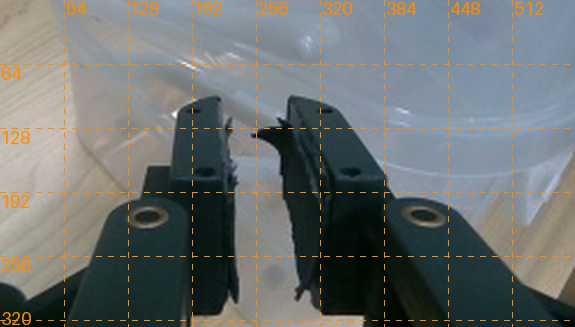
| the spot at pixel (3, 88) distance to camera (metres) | 0.266 |
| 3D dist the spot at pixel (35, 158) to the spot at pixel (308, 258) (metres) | 0.217 |
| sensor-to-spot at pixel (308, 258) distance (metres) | 0.092 |
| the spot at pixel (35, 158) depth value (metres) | 0.256 |
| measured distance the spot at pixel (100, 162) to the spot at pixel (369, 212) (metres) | 0.215 |
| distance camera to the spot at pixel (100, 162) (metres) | 0.265 |
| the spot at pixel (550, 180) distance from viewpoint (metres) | 0.287 |
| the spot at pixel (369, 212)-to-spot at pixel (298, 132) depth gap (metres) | 0.022 |
